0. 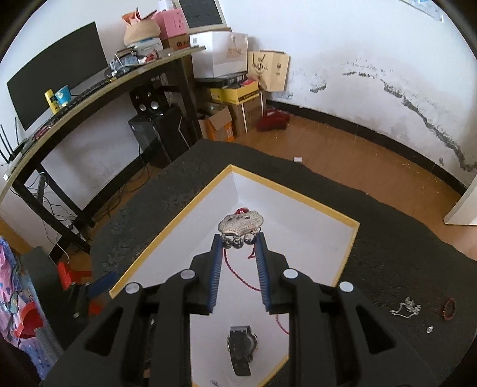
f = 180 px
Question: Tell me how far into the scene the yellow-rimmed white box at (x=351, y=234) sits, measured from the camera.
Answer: ~22 centimeters.

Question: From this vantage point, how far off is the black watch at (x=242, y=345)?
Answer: ~20 centimeters.

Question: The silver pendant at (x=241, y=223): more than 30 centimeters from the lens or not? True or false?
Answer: False.

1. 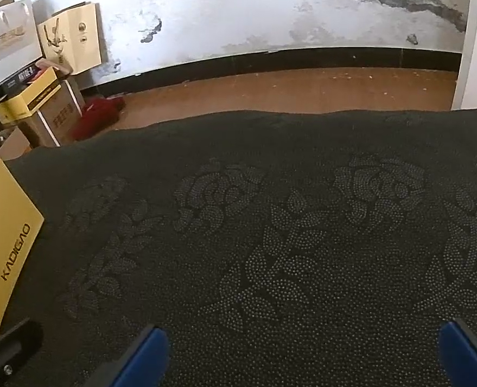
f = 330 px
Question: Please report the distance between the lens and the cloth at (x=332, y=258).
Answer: ~26 centimeters.

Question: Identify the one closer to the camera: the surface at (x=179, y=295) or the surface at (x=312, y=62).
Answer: The surface at (x=179, y=295).

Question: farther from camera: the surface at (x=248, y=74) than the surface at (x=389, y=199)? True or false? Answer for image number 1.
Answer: True.

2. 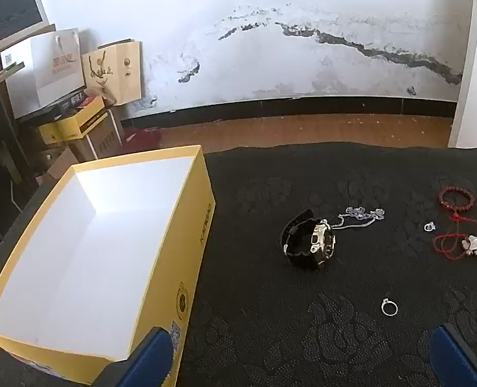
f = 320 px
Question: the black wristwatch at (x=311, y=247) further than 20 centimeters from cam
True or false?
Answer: True.

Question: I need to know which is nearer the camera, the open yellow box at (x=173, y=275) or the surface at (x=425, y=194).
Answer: The open yellow box at (x=173, y=275).

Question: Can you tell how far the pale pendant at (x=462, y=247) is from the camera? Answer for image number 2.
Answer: ~35 centimeters.

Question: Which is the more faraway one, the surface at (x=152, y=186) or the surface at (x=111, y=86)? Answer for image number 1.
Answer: The surface at (x=111, y=86).

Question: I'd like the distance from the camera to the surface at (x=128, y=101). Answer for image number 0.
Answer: ~96 centimeters.

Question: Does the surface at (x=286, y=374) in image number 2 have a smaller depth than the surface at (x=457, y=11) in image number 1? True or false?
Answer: True.

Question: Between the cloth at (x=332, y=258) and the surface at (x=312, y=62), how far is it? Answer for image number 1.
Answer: ~142 centimeters.

